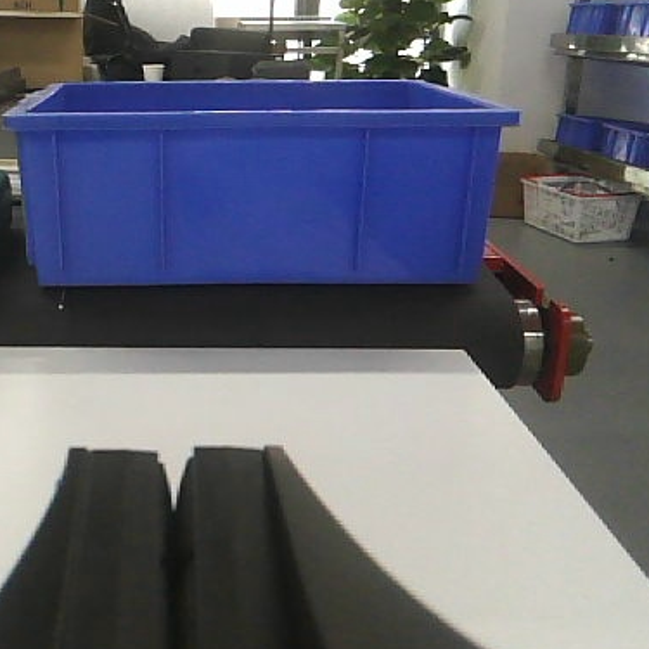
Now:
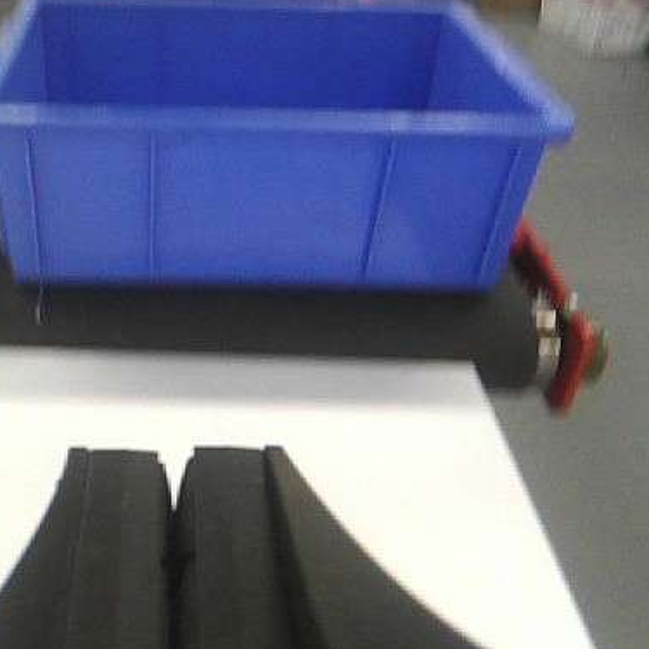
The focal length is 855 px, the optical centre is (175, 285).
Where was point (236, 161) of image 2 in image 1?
[234, 156]
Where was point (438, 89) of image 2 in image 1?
hidden
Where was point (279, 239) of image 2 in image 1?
[276, 232]
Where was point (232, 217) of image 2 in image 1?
[234, 210]
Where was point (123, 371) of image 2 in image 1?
[139, 351]
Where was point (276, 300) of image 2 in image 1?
[277, 292]
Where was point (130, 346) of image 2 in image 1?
[145, 334]
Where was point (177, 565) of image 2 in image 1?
on the gripper
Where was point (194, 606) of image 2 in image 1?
on the gripper
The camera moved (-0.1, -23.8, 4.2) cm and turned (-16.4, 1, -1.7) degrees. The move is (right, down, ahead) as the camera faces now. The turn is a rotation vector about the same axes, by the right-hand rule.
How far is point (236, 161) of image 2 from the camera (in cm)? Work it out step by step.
Match in image 1: (234, 156)
Lens distortion: small
With the camera's turn undone = (234, 156) rotated by (16.4, -1, 1.7) degrees = (232, -111)
Disparity in y = -111 - 161 = -272 px
Pixels from centre = -111 - 285 = -396 px
Depth = (focal length * move down - pixels from centre * move ahead) / disparity = (855 * (-23.8) - (-396) * 4.2) / (-272) = (-20349 - (-1663.2)) / (-272) = -18685.8 / (-272) = 68.7 cm
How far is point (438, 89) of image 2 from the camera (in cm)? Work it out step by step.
Match in image 1: hidden, so can't triangulate
Estimated depth ~ 92.9 cm
